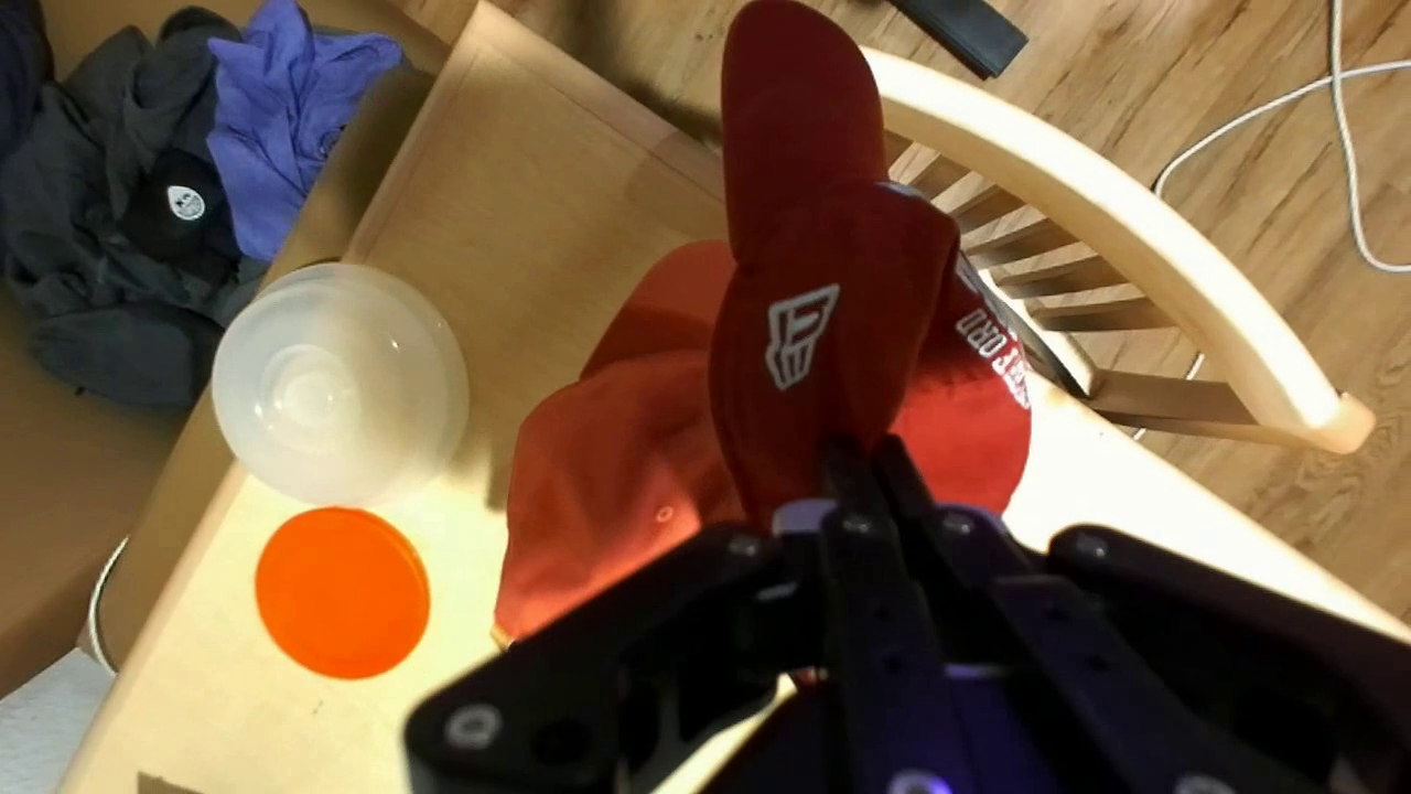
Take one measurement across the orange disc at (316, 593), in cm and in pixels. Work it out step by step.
Physical size: about 15.3 cm
Edge pixels: (256, 593), (429, 593)
Size in pixels = 429 - 256 = 173 px
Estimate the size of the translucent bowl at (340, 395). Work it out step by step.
Physical size: about 19.0 cm
Edge pixels: (340, 264), (340, 504)
Size in pixels = 504 - 264 = 240 px
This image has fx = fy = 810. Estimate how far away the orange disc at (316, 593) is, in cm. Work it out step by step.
Distance = focal length * physical size / size in pixels = 810 * 15.3 / 173 = 71.6 cm
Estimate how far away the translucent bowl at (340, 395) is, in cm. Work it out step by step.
Distance = focal length * physical size / size in pixels = 810 * 19.0 / 240 = 64.1 cm
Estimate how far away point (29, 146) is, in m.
0.860
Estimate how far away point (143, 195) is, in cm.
83.6
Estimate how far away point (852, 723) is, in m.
0.077
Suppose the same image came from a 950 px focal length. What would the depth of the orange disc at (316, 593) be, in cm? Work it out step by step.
Distance = focal length * physical size / size in pixels = 950 * 15.3 / 173 = 84.0 cm
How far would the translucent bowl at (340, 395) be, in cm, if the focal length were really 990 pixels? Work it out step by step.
Distance = focal length * physical size / size in pixels = 990 * 19.0 / 240 = 78.4 cm
